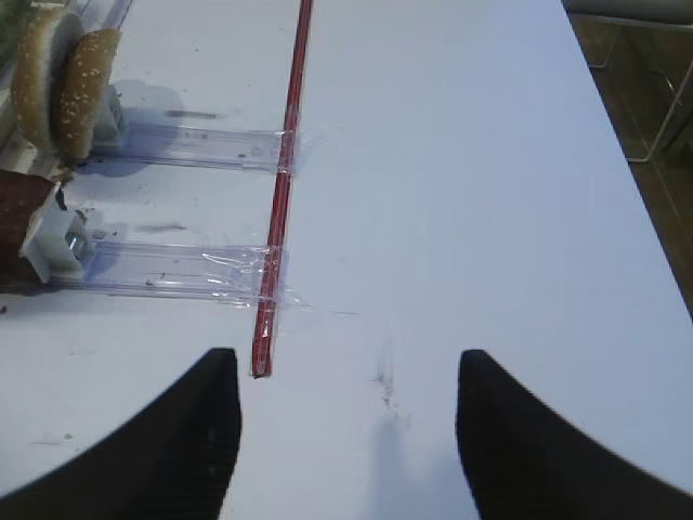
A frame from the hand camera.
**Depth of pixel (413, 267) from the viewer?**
Roughly 12.9 in.

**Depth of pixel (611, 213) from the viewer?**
Roughly 14.6 in.

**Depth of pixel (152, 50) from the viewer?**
Roughly 17.0 in.

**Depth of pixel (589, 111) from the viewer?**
Roughly 17.1 in.

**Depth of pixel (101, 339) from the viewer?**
Roughly 11.2 in.

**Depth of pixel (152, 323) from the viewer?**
Roughly 11.5 in.

